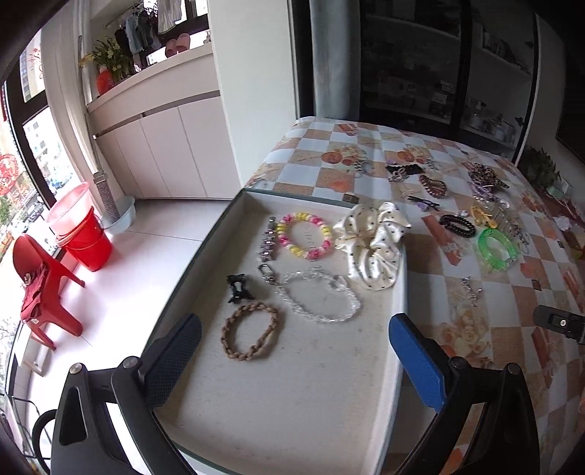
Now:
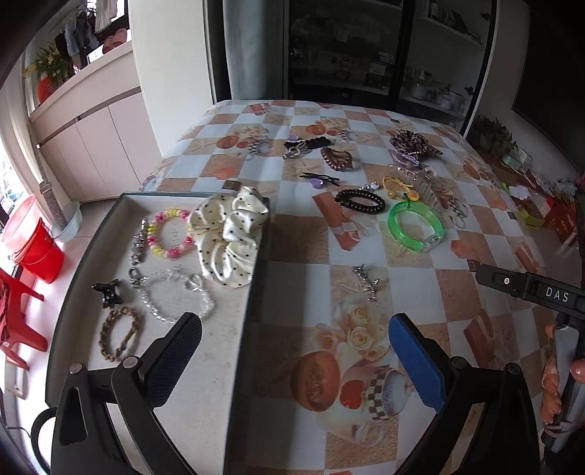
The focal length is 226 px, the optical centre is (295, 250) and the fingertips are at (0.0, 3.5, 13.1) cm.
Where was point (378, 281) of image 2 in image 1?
[479, 291]
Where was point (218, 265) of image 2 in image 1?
[367, 268]
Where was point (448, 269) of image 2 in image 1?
[520, 286]
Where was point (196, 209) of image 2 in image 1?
[350, 216]
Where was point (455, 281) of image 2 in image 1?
[525, 295]
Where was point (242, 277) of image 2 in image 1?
[384, 280]
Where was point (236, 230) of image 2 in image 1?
[387, 238]
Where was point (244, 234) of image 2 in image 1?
[392, 243]
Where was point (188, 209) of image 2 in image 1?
[319, 215]
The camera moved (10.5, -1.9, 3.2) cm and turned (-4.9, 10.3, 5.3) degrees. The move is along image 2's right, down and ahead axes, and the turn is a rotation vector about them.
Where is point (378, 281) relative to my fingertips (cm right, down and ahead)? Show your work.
Match in image 1: (479, 291)
Lens distortion: too large to triangulate
Estimated depth ≈ 22.1 cm
Right of the camera ≈ 8.6 cm
Down from the camera ≈ 3.2 cm
Offset = (right, down, depth) - fingertips = (8.6, 3.2, 22.1) - (0.0, 3.5, 13.1) = (8.6, -0.3, 9.0) cm
If I closed now, would that point be between the fingertips? no
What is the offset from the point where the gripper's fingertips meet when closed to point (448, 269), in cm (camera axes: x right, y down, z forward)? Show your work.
Match in image 1: (520, 286)
Lens distortion: too large to triangulate
Estimated depth ≈ 22.9 cm
Right of the camera ≈ 18.7 cm
Down from the camera ≈ 2.4 cm
Offset = (right, down, depth) - fingertips = (18.7, 2.4, 22.9) - (0.0, 3.5, 13.1) = (18.7, -1.1, 9.8) cm
If I closed now, would that point be between the fingertips? no
